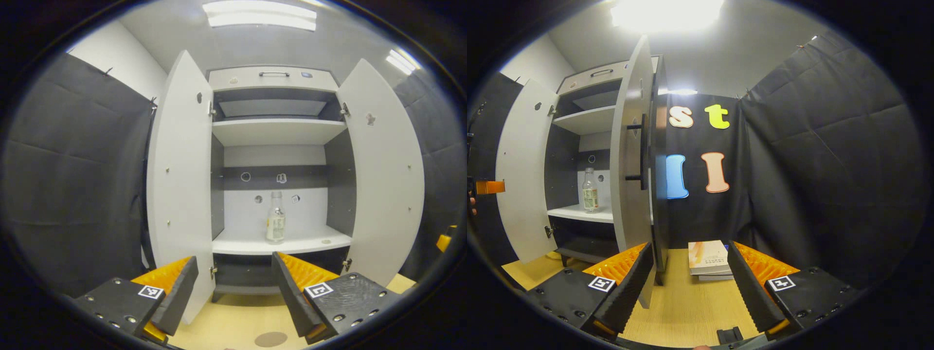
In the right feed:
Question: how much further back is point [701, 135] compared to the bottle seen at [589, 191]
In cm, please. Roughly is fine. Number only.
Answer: 61

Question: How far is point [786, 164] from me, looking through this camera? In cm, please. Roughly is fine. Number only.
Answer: 79

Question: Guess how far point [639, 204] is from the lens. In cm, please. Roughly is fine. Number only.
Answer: 33

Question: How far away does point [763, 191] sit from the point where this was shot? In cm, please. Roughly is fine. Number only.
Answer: 95

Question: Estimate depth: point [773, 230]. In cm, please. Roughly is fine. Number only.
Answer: 81

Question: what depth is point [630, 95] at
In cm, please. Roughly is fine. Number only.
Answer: 24

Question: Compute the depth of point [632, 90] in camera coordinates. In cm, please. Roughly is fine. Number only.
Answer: 25

